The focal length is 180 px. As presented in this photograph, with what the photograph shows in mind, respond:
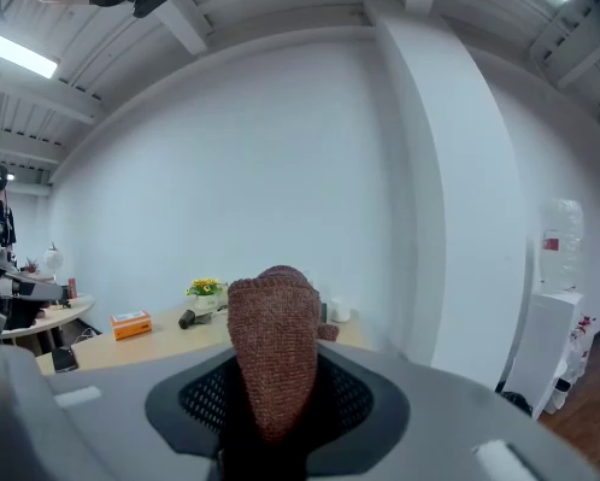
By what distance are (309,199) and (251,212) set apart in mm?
338

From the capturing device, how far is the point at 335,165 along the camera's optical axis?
38.06 inches

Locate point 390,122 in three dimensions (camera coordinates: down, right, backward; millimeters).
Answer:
(-707, 553, -940)

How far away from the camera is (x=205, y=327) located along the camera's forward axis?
655 millimetres

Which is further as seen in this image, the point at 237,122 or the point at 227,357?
the point at 237,122

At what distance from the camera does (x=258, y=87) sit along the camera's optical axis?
40.37 inches

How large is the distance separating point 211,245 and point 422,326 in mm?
1265

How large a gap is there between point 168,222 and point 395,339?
1.651m

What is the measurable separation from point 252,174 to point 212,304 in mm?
786

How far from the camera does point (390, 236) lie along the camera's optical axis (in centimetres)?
92.5

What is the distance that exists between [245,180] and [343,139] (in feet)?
2.036

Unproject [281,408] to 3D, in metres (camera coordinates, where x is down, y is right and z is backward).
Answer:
(0.076, -0.007, -0.063)

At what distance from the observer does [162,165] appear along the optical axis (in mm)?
1104

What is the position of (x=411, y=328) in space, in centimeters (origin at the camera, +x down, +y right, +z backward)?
(48.5, 64.0, -88.4)

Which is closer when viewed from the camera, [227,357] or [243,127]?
[227,357]

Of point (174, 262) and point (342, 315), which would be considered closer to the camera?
point (342, 315)

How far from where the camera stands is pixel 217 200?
1.042m

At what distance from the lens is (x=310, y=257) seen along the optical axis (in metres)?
0.970

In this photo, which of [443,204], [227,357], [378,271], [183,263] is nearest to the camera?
[227,357]

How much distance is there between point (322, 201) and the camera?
97.1 cm

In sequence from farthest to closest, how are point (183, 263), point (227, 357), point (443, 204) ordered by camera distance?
point (183, 263) → point (443, 204) → point (227, 357)

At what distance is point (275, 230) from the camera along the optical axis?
0.996m

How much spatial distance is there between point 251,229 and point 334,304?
60.6 cm
